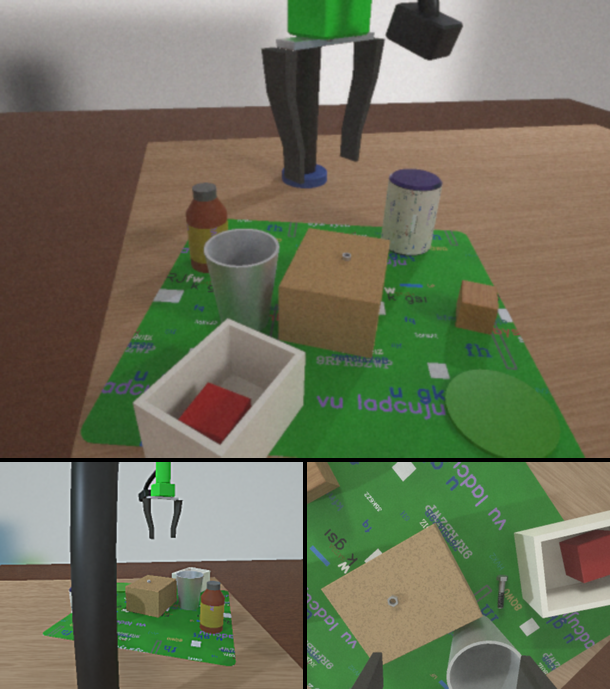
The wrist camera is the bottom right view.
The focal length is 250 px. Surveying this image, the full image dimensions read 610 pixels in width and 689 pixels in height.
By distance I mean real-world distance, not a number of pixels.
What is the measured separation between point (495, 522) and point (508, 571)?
0.06 meters

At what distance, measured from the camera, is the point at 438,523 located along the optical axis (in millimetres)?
297

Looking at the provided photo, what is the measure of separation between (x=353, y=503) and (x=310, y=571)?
0.10 meters

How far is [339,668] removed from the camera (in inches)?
13.00

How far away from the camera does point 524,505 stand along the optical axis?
0.30m

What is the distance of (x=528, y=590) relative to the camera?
290mm

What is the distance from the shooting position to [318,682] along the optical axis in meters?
0.33

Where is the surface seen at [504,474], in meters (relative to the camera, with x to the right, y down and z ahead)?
(0.050, -0.111, 0.291)

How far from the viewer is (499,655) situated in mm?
297

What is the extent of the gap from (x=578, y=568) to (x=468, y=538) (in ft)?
0.41

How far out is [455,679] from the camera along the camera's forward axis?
257 millimetres

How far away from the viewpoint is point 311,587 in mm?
302

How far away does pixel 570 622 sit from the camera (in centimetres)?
33.7

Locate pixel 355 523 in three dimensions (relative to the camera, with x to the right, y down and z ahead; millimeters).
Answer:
(-124, -62, 290)

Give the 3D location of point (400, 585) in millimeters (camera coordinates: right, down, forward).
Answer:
(-56, 9, 235)

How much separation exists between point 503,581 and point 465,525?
82 millimetres
